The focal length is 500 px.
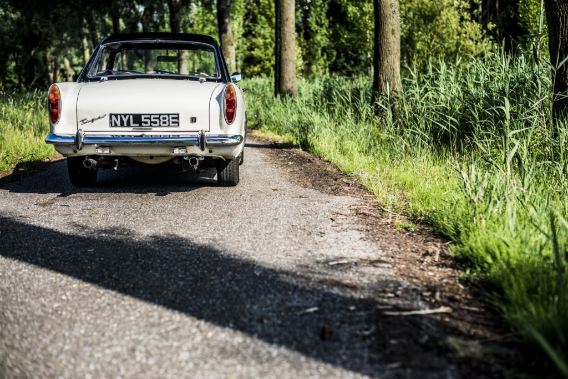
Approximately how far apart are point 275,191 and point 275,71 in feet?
28.9

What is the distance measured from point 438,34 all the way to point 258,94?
34.2ft

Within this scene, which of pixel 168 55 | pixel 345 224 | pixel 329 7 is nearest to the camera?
pixel 345 224

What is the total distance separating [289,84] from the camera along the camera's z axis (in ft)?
44.6

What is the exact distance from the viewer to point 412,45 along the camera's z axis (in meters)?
25.8

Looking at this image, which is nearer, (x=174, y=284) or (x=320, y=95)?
(x=174, y=284)

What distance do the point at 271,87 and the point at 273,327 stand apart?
50.9 feet

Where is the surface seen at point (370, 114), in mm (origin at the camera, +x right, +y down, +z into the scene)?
(1494, -1298, 8664)

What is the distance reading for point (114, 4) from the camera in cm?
2467

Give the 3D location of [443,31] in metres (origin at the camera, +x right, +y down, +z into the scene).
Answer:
(7.30, -7.24, 23.05)

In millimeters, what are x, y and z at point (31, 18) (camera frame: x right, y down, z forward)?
(-12141, -8227, 24250)

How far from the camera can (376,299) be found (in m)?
2.74

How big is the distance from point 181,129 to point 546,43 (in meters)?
5.58

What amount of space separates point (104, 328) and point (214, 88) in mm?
3448

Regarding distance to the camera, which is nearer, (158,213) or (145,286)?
(145,286)

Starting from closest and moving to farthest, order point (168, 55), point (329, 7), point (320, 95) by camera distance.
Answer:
point (168, 55) → point (320, 95) → point (329, 7)

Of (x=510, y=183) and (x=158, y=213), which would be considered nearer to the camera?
(x=510, y=183)

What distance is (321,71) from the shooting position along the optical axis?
3709 cm

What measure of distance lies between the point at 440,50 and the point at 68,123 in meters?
19.1

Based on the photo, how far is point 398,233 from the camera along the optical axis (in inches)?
159

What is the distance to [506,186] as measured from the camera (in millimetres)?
3871

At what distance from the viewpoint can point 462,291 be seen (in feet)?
9.35

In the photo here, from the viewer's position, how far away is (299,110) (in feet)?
36.1
